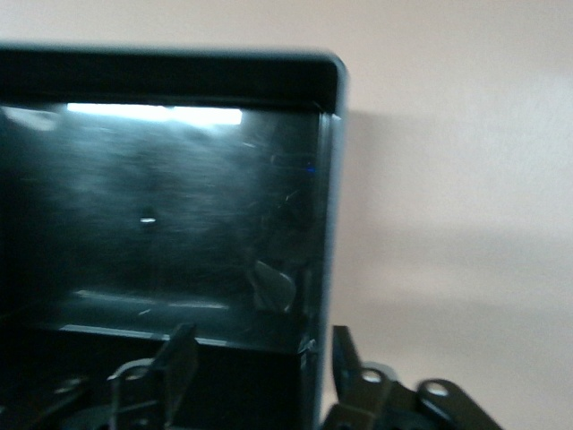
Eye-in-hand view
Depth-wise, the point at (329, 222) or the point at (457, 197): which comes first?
The point at (329, 222).
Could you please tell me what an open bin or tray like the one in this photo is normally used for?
Holding or storing items
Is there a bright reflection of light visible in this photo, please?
Yes, there is a bright streak of reflected light.
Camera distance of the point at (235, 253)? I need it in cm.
30.3 centimeters.
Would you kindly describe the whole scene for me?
A black, glossy bin or tray with rounded corners fills much of the left side, and light is reflecting off its inside. It is set against a plain, pale pinkish-beige surface. Dark gripper parts with metal screws reach in from the bottom edge, and the picture is slightly blurry.
